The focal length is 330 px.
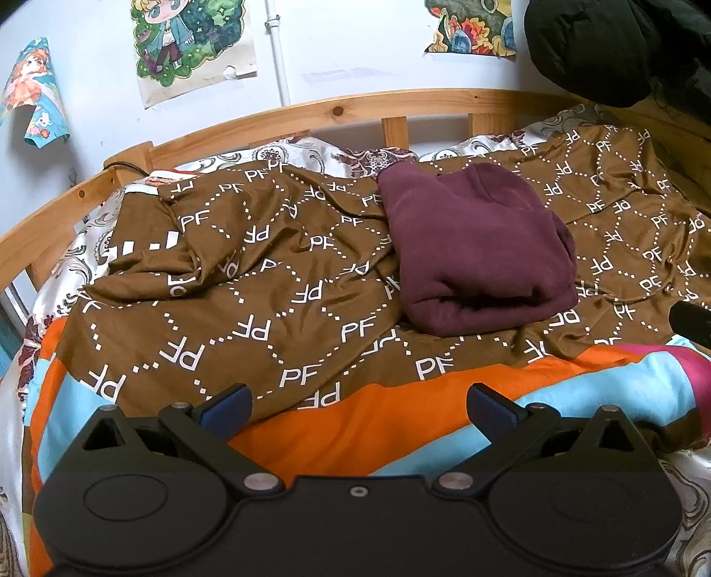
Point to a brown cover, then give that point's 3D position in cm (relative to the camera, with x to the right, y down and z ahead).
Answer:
[275, 284], at (-8.7, -2.3, 33.2)

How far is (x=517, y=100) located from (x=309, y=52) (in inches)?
17.57

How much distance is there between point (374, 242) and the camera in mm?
402

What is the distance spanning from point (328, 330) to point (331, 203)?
0.229 meters

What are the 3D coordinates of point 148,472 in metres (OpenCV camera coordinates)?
(-0.046, 0.036, 0.054)

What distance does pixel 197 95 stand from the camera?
0.514 metres

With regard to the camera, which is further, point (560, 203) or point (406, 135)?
point (406, 135)

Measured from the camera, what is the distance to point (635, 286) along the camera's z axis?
292 millimetres

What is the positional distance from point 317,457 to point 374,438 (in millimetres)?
40

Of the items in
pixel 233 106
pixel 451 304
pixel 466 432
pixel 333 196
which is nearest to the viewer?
pixel 466 432

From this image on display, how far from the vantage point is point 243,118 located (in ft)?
1.706

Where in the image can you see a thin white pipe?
(278, 53)

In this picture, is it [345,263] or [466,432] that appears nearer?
[466,432]

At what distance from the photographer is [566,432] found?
7.2 centimetres

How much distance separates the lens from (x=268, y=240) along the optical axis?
1.182 ft

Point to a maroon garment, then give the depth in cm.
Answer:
(479, 252), 26.8 cm

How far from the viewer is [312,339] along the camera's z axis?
0.299 metres

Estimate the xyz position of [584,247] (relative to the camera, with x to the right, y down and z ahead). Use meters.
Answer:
(0.298, -0.080, 0.365)

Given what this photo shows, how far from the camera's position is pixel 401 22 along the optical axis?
494 mm

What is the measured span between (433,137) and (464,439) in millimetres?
616
